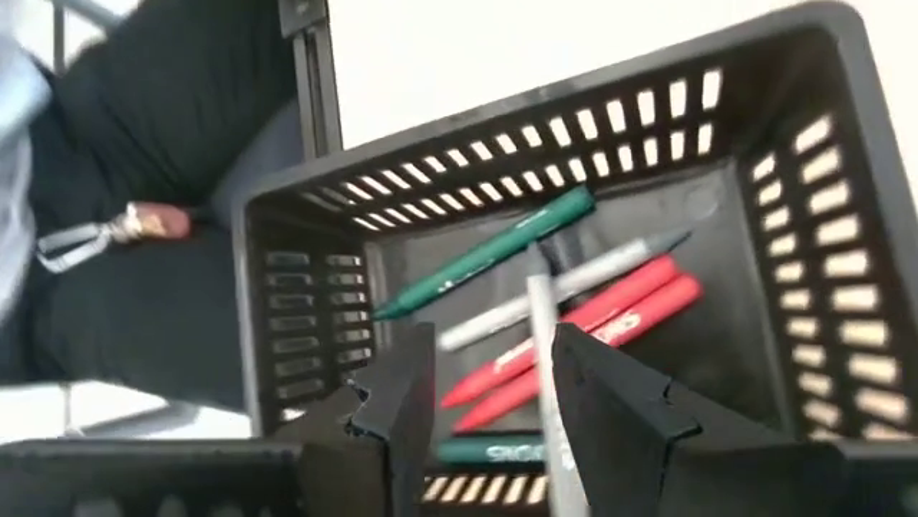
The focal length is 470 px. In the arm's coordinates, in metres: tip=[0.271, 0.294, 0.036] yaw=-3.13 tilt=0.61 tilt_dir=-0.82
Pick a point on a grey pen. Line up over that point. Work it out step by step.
Grey pen: at (540, 309)
Spot straight below the gripper: (540, 331)
Offset right in the picture ≈ 0.000 m
Offset up in the picture ≈ 0.007 m
Picture right, in the arm's axes = (cos(yaw), sin(yaw)) = (cos(-3.13), sin(-3.13)) = (-1.000, -0.012)
Picture up, in the arm's axes = (-sin(yaw), cos(yaw)) = (0.012, -1.000)
Move = offset right × picture right + offset up × picture up = 0.000 × (-1.000, -0.012) + 0.007 × (0.012, -1.000) = (0.000, -0.007) m
New position = tip + move = (0.271, 0.294) + (0.000, -0.007) = (0.271, 0.287) m
Length of the move = √(0.000² + (-0.007)²) = 0.007 m
Lined up already (within 0.02 m)? 0.007 < 0.02, so yes
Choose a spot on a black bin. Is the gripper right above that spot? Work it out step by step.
Black bin: at (722, 135)
Spot straight below the gripper: (540, 331)
Offset right in the picture ≈ 0.051 m
Offset up in the picture ≈ 0.053 m
Picture right, in the arm's axes = (cos(yaw), sin(yaw)) = (cos(-3.13), sin(-3.13)) = (-1.000, -0.012)
Picture up, in the arm's axes = (-sin(yaw), cos(yaw)) = (0.012, -1.000)
Move = offset right × picture right + offset up × picture up = 0.051 × (-1.000, -0.012) + 0.053 × (0.012, -1.000) = (-0.050, -0.054) m
New position = tip + move = (0.271, 0.294) + (-0.050, -0.054) = (0.221, 0.240) m
Length of the move = √((-0.050)² + (-0.054)²) = 0.074 m
Lined up (within 0.02 m)? 0.074 ≥ 0.02, so no
